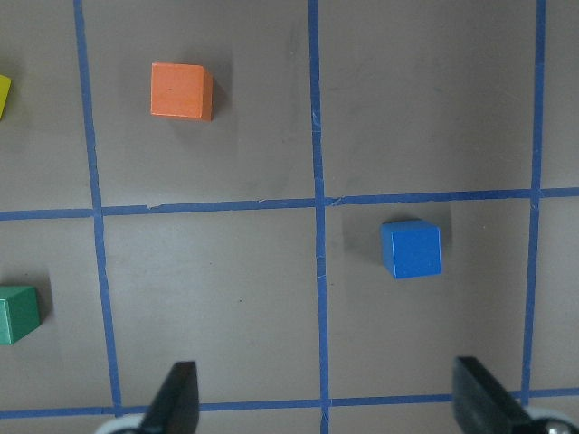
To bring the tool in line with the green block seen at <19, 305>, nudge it left.
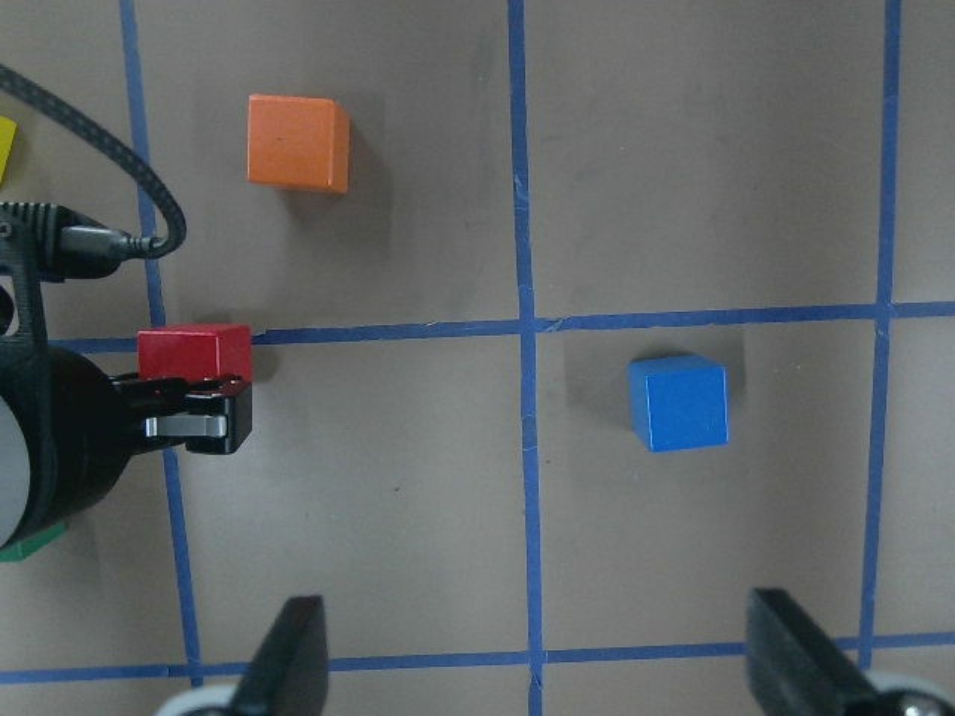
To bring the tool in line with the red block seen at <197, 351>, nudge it left.
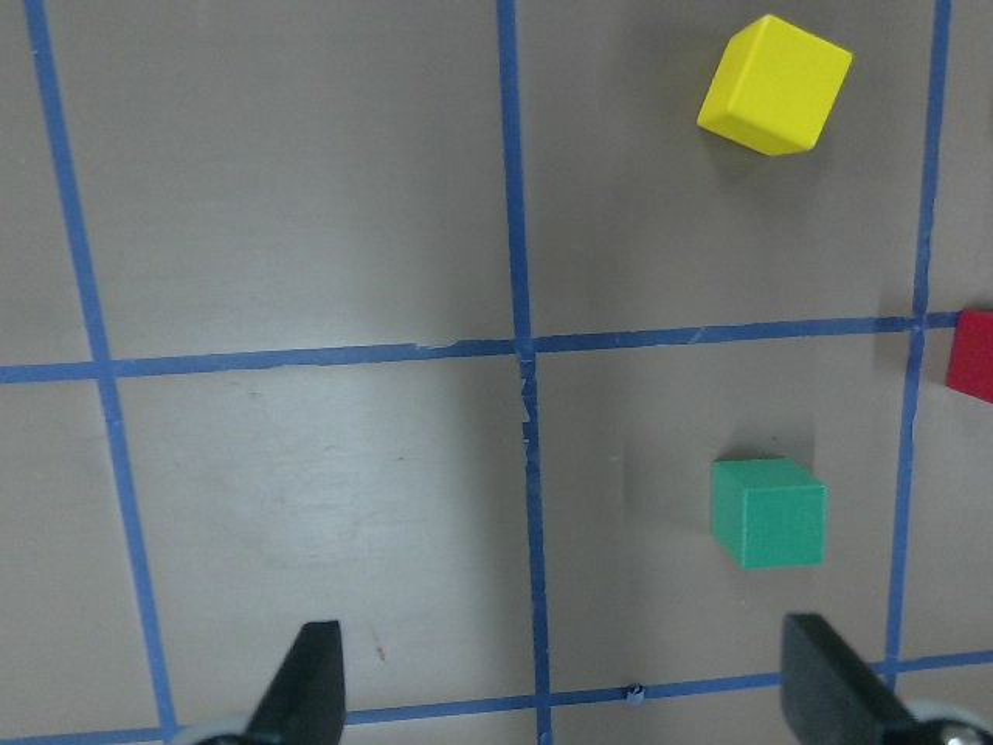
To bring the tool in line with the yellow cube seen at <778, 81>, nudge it right.
